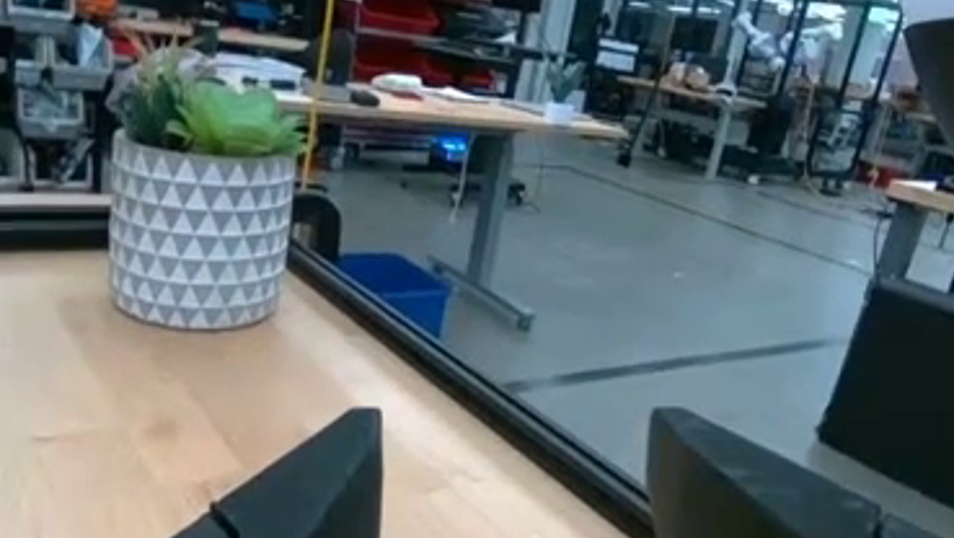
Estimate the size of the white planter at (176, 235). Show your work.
Physical span ≈ 12.1 cm
Edge pixels: (110, 226), (284, 250)
Span in pixels = √((284 - 110)² + (250 - 226)²) = 176 px
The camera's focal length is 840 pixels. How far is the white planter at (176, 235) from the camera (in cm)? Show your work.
Distance = focal length · physical span / span in pixels = 840 · 12.1 / 176 = 57.8 cm
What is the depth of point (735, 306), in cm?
366.4
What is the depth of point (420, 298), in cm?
263.1
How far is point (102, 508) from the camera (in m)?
0.389
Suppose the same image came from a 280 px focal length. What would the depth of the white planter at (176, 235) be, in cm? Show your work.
Distance = focal length · physical span / span in pixels = 280 · 12.1 / 176 = 19.2 cm
